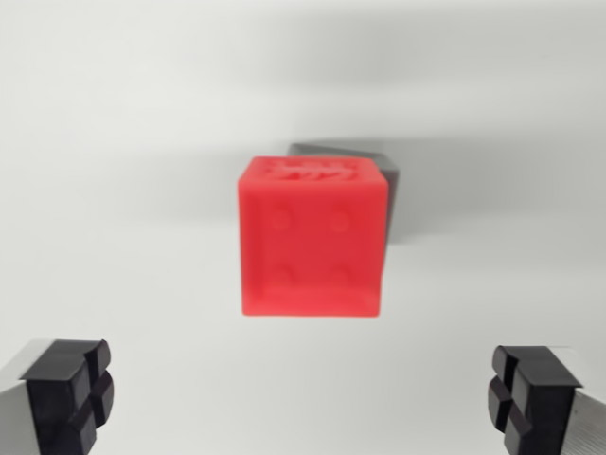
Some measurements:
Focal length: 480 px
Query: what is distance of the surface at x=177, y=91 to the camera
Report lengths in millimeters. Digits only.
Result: 265
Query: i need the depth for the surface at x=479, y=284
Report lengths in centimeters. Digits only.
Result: 29.5
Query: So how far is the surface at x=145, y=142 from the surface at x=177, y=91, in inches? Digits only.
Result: 1.4
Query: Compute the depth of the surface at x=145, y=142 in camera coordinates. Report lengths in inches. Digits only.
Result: 10.7
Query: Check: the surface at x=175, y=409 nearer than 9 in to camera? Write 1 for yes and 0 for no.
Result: 0
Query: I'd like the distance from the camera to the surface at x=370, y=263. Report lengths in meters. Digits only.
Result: 0.180
